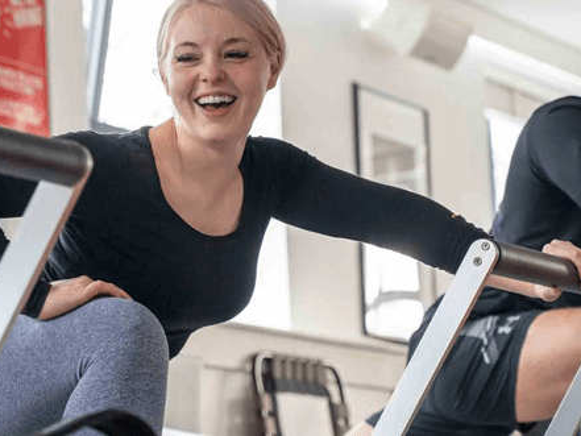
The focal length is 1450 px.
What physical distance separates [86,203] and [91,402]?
1.19ft

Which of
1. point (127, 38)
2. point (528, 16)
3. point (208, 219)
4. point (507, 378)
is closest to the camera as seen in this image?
point (208, 219)

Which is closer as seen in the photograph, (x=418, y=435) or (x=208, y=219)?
(x=208, y=219)

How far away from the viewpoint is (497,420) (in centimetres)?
246

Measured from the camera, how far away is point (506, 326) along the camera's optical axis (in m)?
2.39

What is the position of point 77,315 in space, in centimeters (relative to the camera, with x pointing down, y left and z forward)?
(10, 22, 151)

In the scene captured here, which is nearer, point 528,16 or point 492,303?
point 492,303

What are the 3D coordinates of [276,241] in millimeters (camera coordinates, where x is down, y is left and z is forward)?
(105, 64, 6442)

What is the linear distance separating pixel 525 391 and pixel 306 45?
176 inches

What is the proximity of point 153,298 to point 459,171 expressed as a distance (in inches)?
237

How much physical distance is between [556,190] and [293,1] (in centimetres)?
424

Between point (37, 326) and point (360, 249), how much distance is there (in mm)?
5338

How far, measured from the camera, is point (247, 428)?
5.98 metres

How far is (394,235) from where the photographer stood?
199cm

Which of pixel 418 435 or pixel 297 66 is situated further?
pixel 297 66

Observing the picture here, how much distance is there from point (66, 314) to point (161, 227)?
0.25 metres

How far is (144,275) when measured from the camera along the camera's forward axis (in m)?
1.74

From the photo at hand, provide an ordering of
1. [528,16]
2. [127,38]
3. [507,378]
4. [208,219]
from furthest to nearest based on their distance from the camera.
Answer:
1. [528,16]
2. [127,38]
3. [507,378]
4. [208,219]

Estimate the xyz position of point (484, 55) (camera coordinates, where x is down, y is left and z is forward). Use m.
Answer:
(-0.89, -1.06, 8.08)

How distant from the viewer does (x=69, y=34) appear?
5303mm

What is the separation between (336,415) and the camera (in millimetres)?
6240

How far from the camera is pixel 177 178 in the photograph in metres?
1.82

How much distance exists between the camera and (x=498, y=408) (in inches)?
94.8
